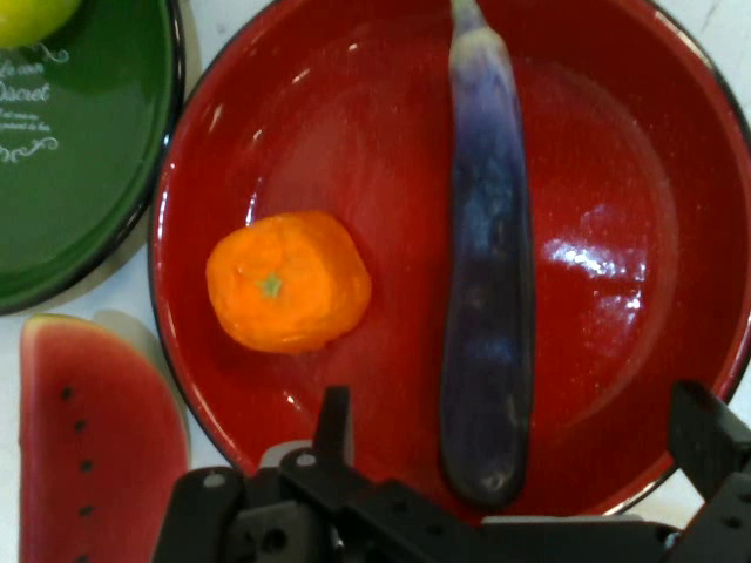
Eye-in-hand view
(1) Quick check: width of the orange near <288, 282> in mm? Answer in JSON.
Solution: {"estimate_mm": 66}
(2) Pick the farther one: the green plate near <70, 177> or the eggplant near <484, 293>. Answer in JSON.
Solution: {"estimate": "green plate"}
